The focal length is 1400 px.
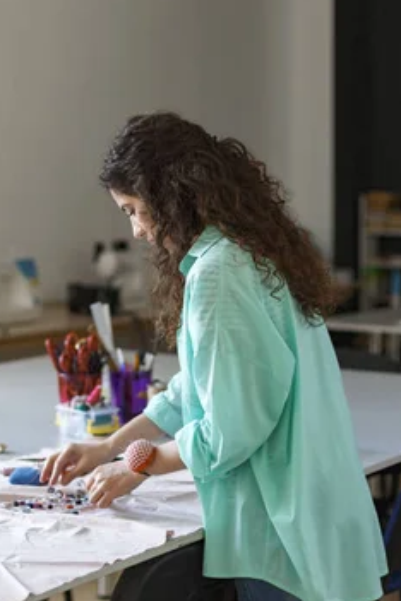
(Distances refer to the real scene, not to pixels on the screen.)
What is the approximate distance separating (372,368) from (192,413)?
8.02 ft

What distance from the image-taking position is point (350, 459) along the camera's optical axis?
2.42 m

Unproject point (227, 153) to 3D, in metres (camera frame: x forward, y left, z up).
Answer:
(2.41, -0.05, 0.25)

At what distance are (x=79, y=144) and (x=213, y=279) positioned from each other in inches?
207

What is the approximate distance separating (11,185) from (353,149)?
2.86 m

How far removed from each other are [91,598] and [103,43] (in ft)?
12.7

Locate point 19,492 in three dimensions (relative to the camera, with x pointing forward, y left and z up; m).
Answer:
(2.64, 0.34, -0.36)

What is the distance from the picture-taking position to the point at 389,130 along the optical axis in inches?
367

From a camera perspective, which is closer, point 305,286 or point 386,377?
point 305,286

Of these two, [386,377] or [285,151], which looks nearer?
[386,377]

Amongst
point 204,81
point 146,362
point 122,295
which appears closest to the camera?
point 146,362

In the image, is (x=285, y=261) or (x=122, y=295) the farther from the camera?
(x=122, y=295)

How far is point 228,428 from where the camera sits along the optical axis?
7.45ft

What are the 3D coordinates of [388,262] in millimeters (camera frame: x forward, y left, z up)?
(8914, -1189, 240)

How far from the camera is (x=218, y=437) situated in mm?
2280

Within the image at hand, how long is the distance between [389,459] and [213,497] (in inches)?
31.6

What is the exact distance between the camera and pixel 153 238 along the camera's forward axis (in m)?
2.42

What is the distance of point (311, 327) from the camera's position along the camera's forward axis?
2.39 meters

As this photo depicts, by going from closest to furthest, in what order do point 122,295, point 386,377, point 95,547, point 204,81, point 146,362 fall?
point 95,547
point 146,362
point 386,377
point 122,295
point 204,81

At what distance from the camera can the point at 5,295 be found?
6394mm

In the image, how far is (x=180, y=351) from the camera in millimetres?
2406

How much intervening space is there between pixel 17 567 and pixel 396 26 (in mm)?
7528

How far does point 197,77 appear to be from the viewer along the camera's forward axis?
27.0 feet
